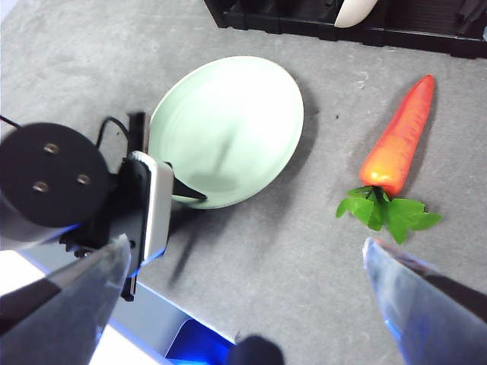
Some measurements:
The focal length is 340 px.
Question: Which way must the green plate at 229,129 move, left or right in the image, to line up with the gripper?
Answer: right

Question: With the gripper camera fixed, should the carrot at 396,145 be shifted right or left to centre it horizontally?
Answer: left

